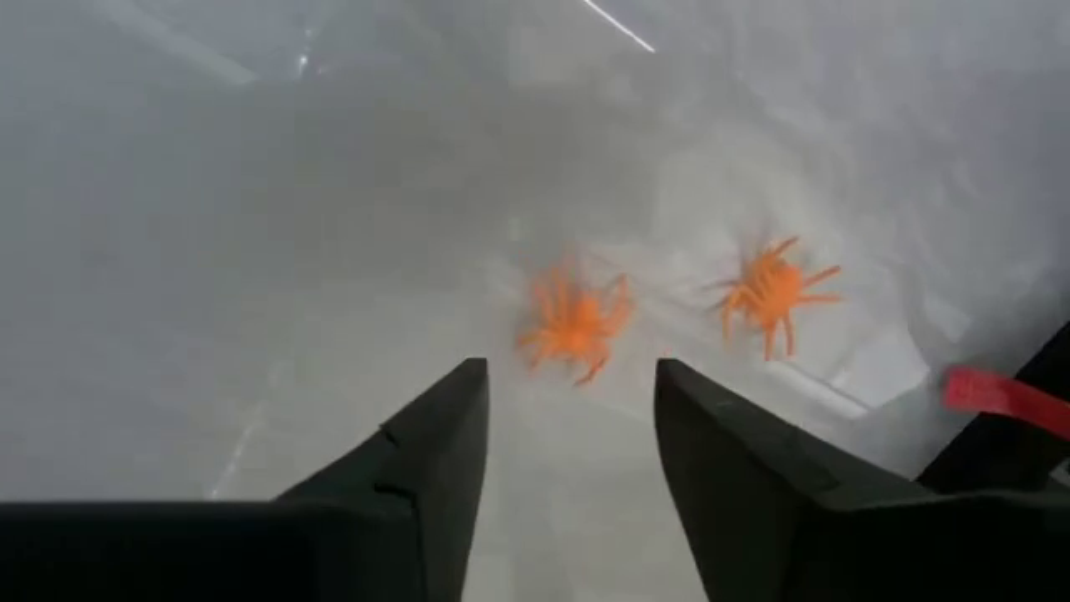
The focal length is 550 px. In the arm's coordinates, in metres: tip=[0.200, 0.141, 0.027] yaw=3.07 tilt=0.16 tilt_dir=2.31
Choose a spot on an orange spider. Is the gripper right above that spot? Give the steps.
Orange spider: at (766, 291)
Going straight down, the gripper lands at: (557, 311)
Gap right in the picture ≈ 0.057 m
Gap up in the picture ≈ 0.001 m
Picture right, in the arm's axes = (cos(yaw), sin(yaw)) = (cos(3.07), sin(3.07)) = (-0.997, 0.072)
Picture up, in the arm's axes = (-sin(yaw), cos(yaw)) = (-0.072, -0.997)
Move = gap right * picture right + gap up * picture up = 0.057 * (-0.997, 0.072) + 0.001 * (-0.072, -0.997) = (-0.057, 0.003) m
Goal = tip + move = (0.200, 0.141) + (-0.057, 0.003) = (0.143, 0.144) m
Length of the move = sqrt((-0.057)^2 + 0.003^2) = 0.057 m
Lined up (within 0.02 m)? 0.057 >= 0.02, so no
